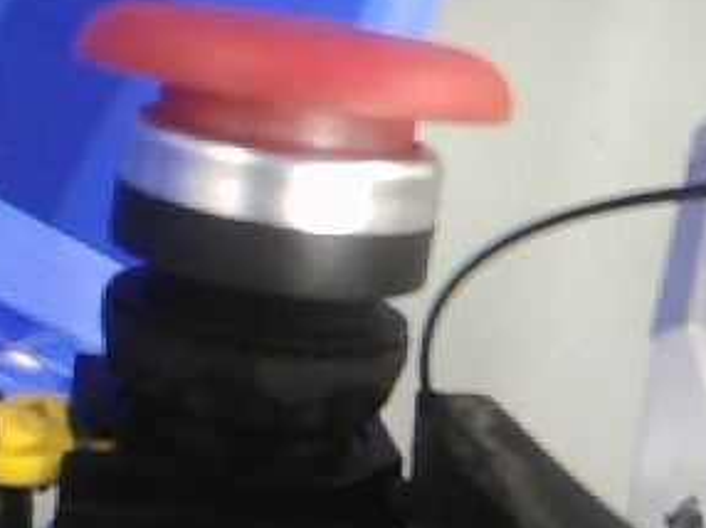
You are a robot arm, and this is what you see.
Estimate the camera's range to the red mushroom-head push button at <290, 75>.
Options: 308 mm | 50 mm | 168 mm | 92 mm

92 mm

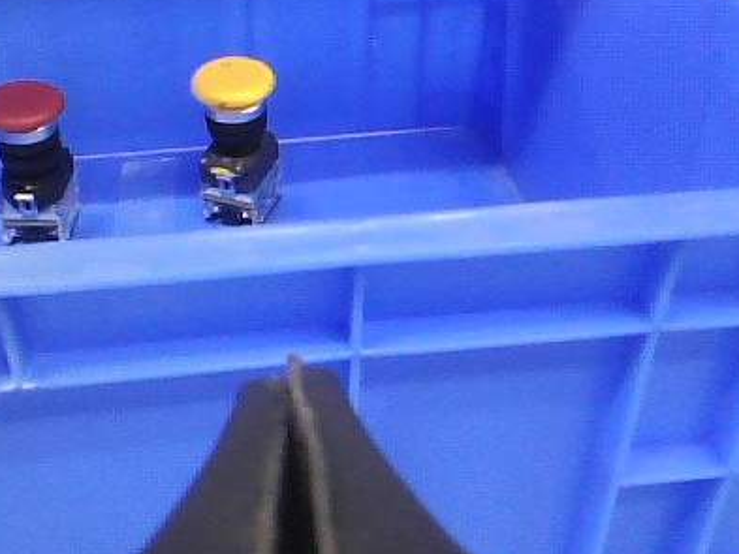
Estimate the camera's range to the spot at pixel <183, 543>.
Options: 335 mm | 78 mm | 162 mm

78 mm

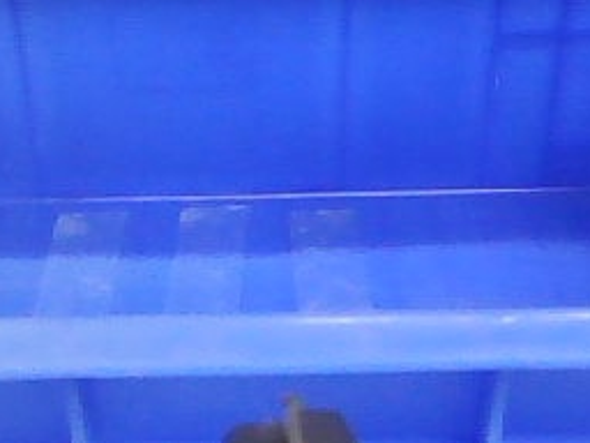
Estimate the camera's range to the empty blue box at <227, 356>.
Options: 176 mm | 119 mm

176 mm

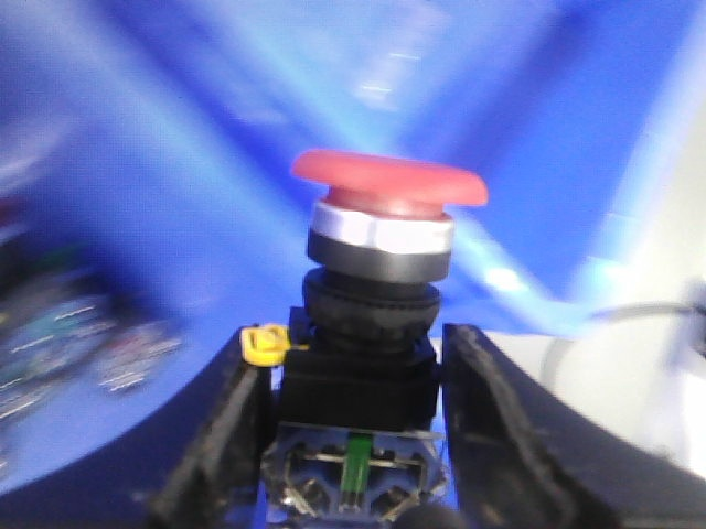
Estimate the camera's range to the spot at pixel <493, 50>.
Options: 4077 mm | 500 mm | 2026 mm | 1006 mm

500 mm

